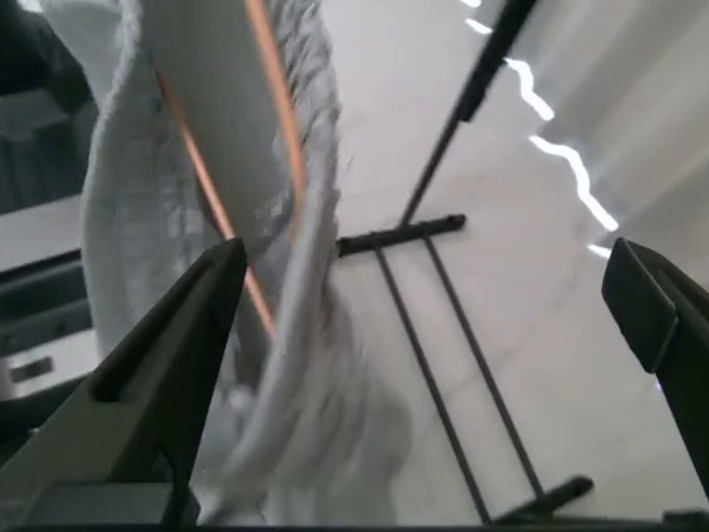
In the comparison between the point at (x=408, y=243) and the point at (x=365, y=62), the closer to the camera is the point at (x=408, y=243).
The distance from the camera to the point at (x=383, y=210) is 4.2 ft.
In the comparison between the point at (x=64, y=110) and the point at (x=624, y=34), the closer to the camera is the point at (x=64, y=110).
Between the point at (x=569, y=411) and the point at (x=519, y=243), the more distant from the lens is the point at (x=519, y=243).
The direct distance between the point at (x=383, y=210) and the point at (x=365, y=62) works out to 1.8 ft.
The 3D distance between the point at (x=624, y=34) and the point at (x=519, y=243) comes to 2.0 ft.
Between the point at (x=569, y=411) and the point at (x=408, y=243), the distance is 1.9 ft.
